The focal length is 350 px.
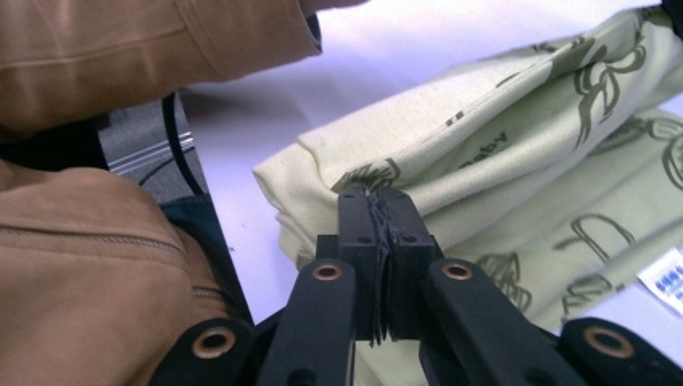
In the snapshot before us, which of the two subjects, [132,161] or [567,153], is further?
[132,161]

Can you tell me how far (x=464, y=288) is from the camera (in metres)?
0.07

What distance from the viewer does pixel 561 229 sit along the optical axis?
17.7 centimetres

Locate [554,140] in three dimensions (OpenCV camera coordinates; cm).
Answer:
(9.1, -2.2, 14.8)

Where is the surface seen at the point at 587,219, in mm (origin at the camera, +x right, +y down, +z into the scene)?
(125, 14, 176)

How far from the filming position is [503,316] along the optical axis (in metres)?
0.06

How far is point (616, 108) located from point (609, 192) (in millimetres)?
50

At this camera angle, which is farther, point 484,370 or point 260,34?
point 260,34

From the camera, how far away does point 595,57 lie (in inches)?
6.00

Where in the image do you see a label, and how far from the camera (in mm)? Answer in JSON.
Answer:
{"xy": [664, 282], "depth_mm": 156}

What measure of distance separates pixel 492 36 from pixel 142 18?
0.26 m

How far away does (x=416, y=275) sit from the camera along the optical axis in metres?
0.08

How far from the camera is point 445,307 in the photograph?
64 millimetres

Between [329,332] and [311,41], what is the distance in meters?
0.20

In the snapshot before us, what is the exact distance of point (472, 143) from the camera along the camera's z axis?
0.489 feet

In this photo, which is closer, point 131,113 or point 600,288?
point 600,288

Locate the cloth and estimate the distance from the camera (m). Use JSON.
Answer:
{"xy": [501, 135], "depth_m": 0.154}

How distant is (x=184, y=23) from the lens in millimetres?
209

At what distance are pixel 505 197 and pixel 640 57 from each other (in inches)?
3.38
